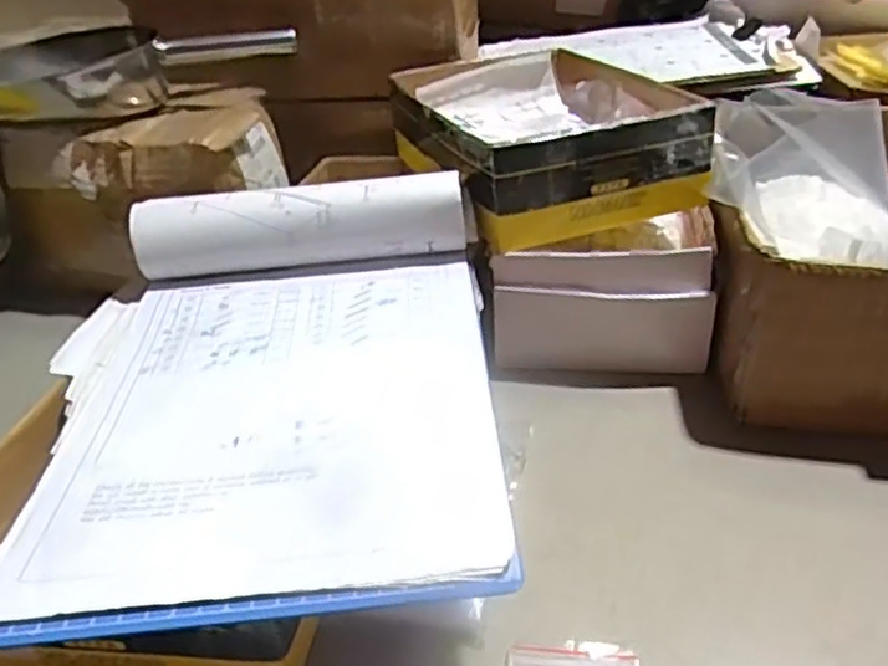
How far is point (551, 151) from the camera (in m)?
0.598
